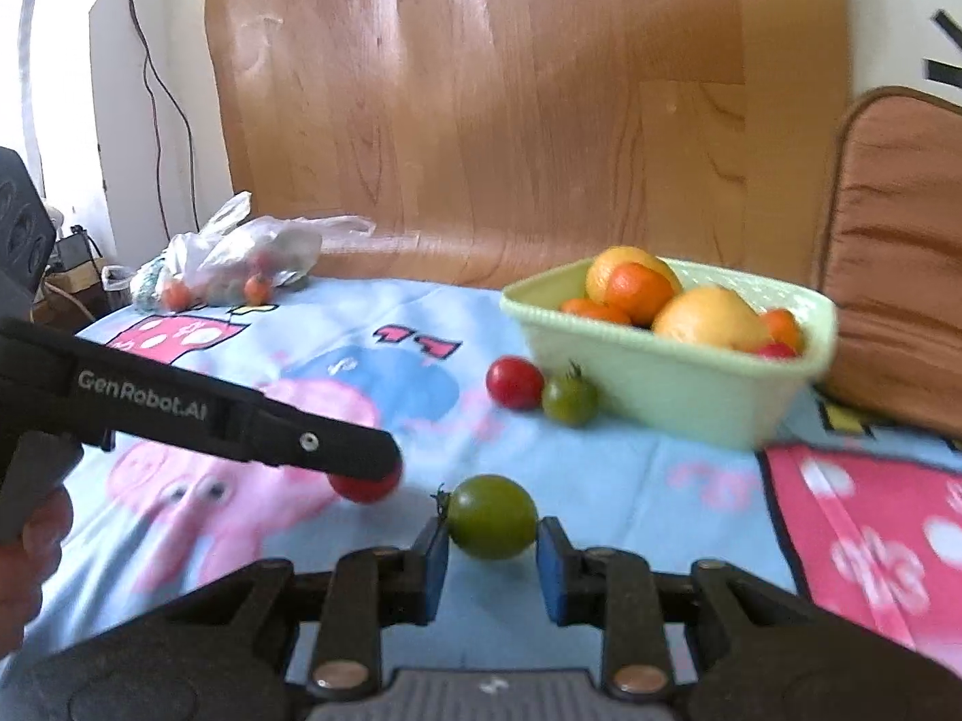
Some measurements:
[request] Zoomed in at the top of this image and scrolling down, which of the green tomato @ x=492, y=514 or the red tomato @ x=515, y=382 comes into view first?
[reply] the red tomato
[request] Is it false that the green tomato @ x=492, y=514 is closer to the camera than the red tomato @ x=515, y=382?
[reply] no
